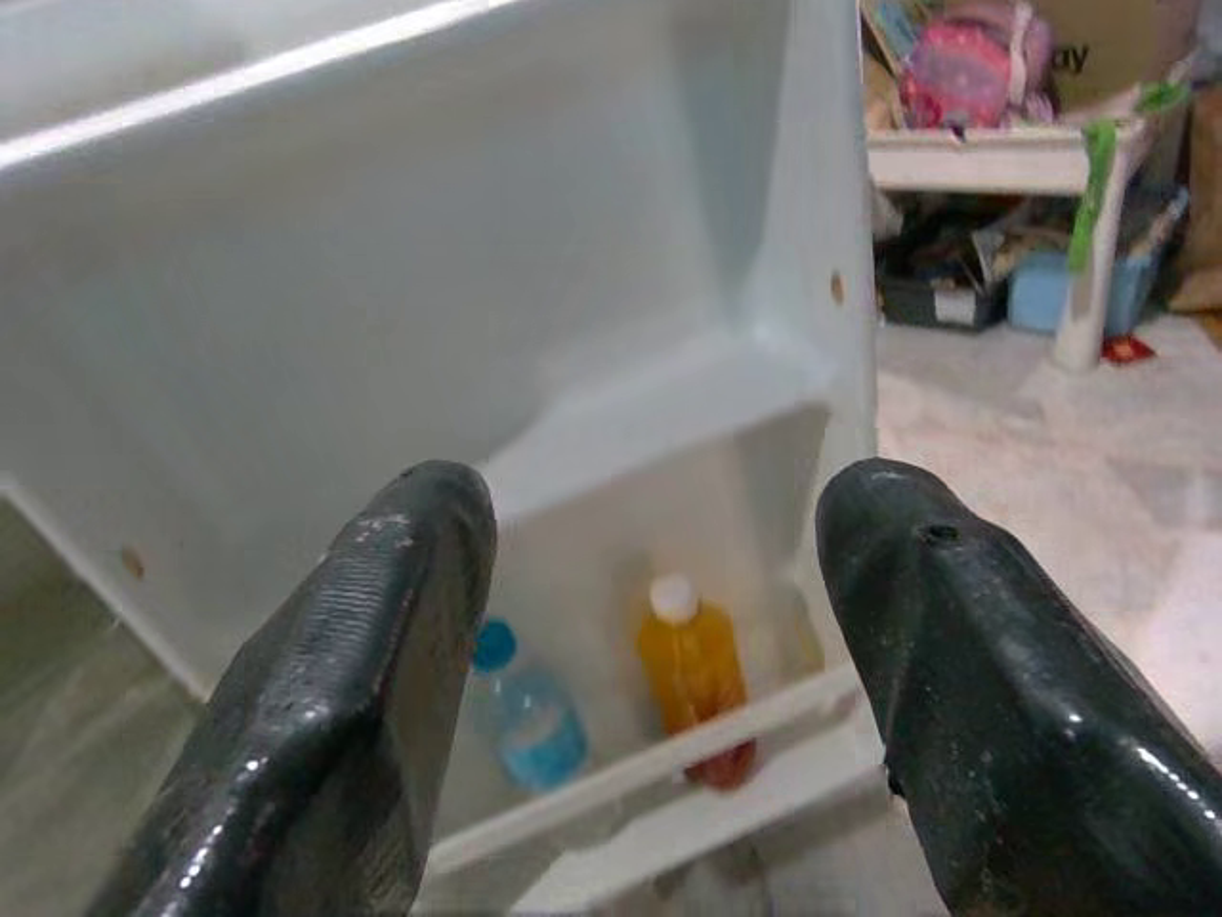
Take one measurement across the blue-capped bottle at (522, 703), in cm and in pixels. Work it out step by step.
Physical span ≈ 6.2 cm
Edges: (480, 731), (559, 680)
Span in the image = √((559 − 480)² + (731 − 680)²) = 94 px
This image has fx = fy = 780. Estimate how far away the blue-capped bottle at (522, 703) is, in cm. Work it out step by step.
Depth = focal length × physical span ÷ span in the image = 780 × 6.2 ÷ 94 = 51.4 cm
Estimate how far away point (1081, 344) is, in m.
1.266
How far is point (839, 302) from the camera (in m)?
0.367
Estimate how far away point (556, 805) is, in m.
0.507
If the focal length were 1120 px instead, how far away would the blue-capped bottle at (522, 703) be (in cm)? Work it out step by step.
Depth = focal length × physical span ÷ span in the image = 1120 × 6.2 ÷ 94 = 73.9 cm
